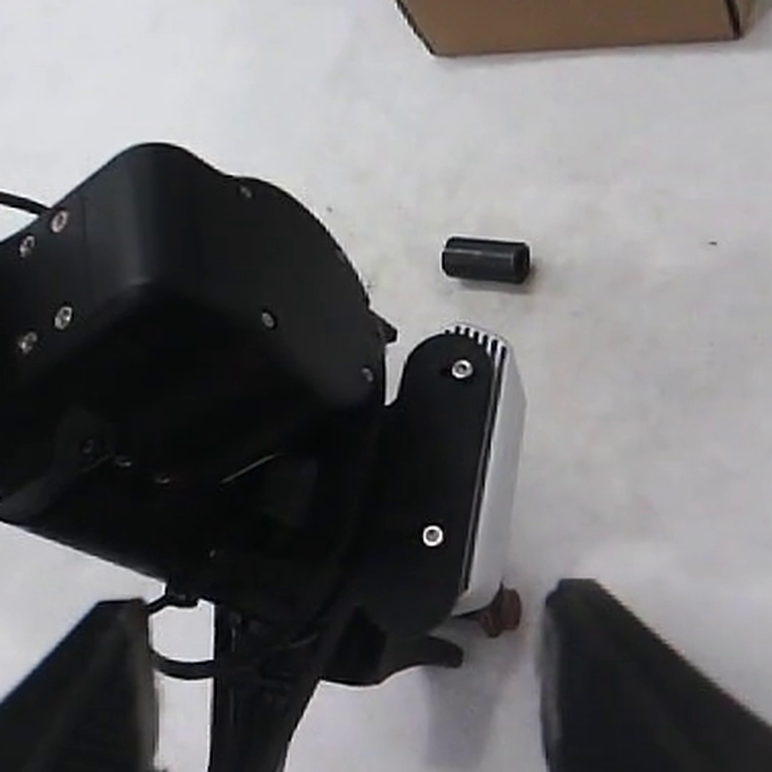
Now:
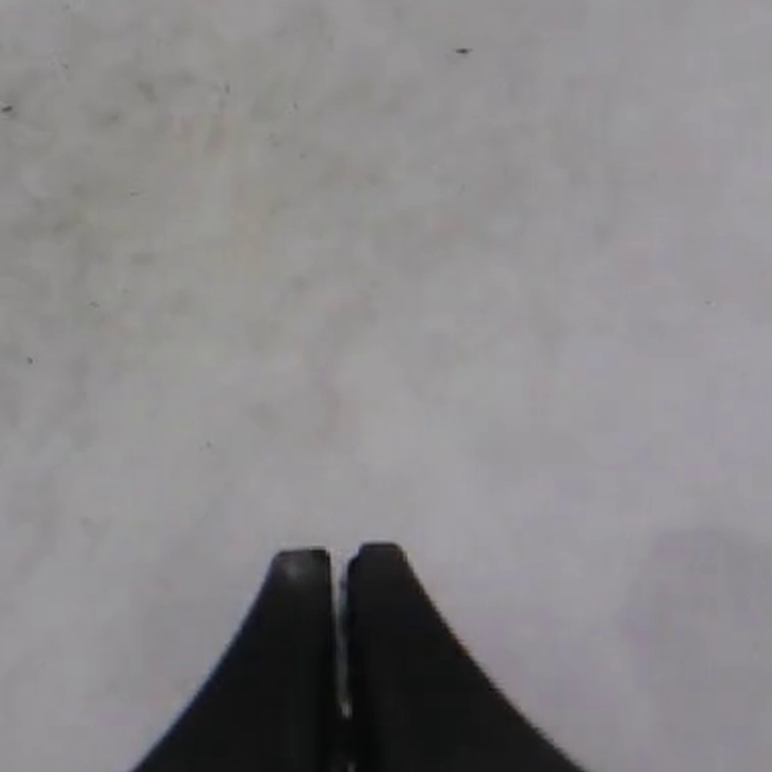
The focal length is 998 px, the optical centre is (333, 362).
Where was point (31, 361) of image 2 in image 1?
hidden
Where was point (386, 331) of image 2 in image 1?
[682, 437]
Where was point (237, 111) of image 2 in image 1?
[550, 267]
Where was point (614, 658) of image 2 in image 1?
out of view
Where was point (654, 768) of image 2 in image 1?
out of view
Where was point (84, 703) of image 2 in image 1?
[498, 688]
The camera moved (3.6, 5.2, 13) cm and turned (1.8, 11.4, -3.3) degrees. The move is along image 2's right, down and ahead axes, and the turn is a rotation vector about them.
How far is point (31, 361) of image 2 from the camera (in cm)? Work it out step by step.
In image 1: hidden, so can't triangulate
Depth ≈ 27.9 cm
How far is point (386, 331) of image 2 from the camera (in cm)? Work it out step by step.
In image 1: (682, 437)
Lens distortion: small
Corrected for the turn = (682, 437) rotated by (-1.8, -11.4, 3.3) degrees = (466, 478)
Parallax in y = 478 − 331 = 147 px
Pixels from centre = 478 − 362 = 116 px
Depth = (focal length × move down − pixels from centre × move ahead) ÷ parallax = (998 × 5.2 − 116 × 13) ÷ 147 = (5189.6 − 1508) ÷ 147 = 3681.6 ÷ 147 = 25.0 cm
